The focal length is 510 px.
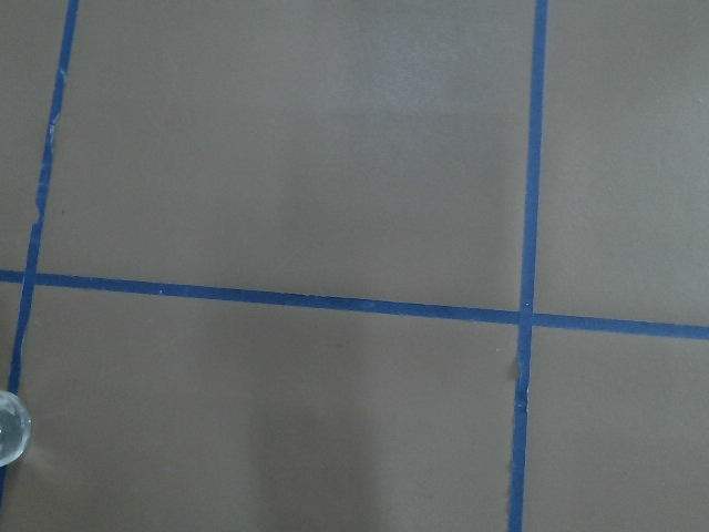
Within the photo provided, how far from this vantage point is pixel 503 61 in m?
0.418

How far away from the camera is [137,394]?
40.8 cm

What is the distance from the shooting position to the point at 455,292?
0.400m

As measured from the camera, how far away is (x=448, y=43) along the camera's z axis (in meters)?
0.422

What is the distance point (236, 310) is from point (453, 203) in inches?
7.62

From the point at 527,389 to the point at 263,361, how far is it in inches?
8.08

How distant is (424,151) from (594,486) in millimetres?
285

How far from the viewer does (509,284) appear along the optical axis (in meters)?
0.398

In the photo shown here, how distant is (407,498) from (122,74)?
0.418 meters

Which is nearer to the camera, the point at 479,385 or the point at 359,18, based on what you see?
the point at 479,385

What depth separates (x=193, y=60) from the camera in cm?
43.5

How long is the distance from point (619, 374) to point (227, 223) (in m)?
0.327

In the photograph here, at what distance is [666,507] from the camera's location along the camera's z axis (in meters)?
0.375

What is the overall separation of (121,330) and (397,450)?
0.785 ft

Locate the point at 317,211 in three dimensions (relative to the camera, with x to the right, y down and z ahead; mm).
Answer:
(-31, -43, 414)

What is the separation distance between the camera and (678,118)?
1.324 feet

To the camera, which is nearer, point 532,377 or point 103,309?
point 532,377

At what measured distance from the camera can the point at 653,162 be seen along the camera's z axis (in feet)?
1.316

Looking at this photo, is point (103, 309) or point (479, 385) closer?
point (479, 385)

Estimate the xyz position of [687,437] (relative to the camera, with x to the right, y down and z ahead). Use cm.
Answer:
(24.6, 12.9, 37.9)

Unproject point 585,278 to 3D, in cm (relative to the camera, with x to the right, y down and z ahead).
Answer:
(17.7, 1.1, 39.5)
